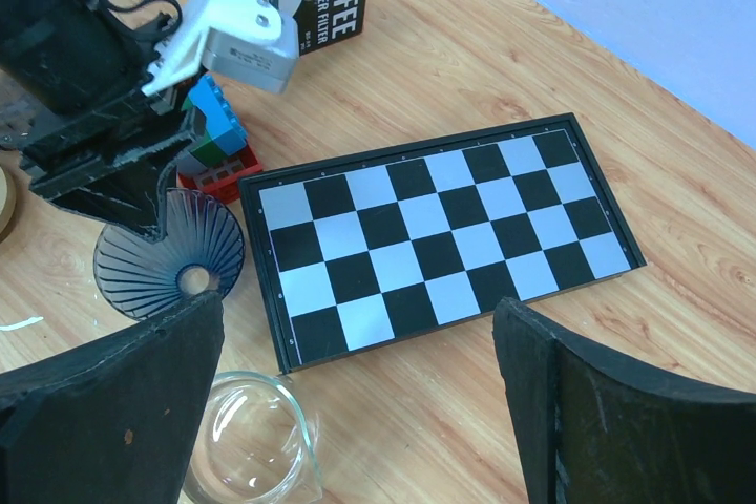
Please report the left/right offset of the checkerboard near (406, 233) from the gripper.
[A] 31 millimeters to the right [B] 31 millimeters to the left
A
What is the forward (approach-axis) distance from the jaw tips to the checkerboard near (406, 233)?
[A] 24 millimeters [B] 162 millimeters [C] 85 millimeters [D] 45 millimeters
B
